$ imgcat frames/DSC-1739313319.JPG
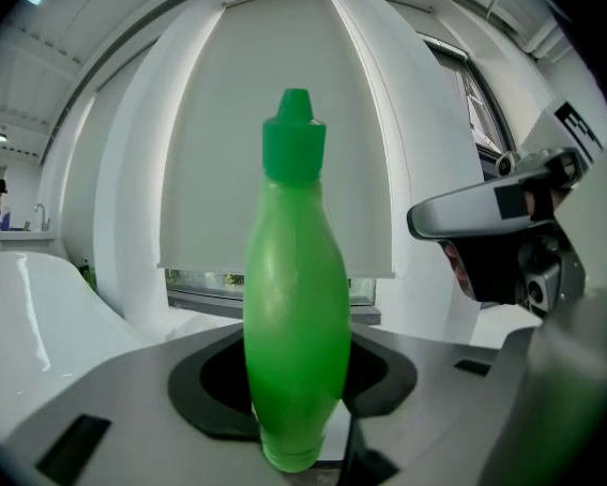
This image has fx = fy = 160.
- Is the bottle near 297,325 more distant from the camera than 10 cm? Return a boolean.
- false
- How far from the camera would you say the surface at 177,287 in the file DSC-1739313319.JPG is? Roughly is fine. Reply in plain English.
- Depth: 65 cm.
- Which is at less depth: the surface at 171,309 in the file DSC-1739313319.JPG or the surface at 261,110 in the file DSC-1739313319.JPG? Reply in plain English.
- Looks like the surface at 261,110 in the file DSC-1739313319.JPG.
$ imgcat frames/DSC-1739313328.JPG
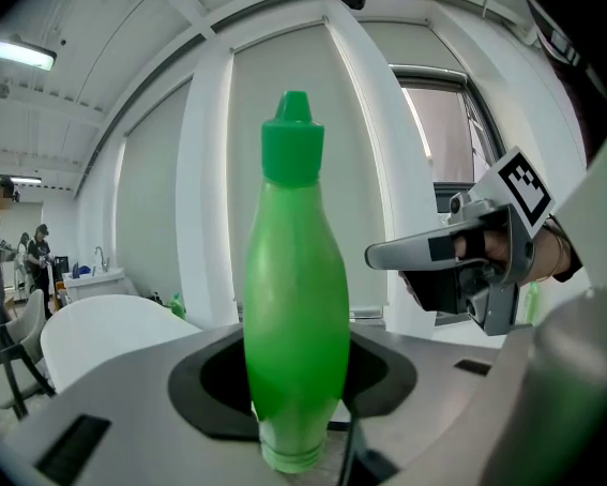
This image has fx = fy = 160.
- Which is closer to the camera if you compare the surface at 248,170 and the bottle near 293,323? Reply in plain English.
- Closer: the bottle near 293,323
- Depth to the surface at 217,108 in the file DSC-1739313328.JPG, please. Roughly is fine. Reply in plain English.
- Looks like 72 cm.
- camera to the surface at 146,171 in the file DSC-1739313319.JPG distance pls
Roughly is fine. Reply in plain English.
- Approximately 38 cm.
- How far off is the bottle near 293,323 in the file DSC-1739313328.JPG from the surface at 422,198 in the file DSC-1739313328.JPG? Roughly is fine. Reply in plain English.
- roughly 55 cm
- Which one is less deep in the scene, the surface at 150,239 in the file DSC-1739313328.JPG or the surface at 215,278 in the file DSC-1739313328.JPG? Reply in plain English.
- The closer one is the surface at 215,278 in the file DSC-1739313328.JPG.
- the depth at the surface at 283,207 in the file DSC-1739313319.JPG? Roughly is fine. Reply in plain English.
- 8 cm, roughly.
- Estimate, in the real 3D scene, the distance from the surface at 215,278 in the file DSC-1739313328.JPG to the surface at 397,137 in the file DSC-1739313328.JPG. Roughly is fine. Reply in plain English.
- roughly 93 cm
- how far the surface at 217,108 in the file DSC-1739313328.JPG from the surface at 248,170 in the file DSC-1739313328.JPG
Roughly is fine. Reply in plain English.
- Just about 48 cm.
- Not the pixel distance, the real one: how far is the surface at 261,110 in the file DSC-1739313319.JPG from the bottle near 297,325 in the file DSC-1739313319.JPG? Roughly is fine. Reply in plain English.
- Just about 59 cm.
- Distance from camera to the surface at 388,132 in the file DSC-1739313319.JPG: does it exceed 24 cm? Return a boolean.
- true
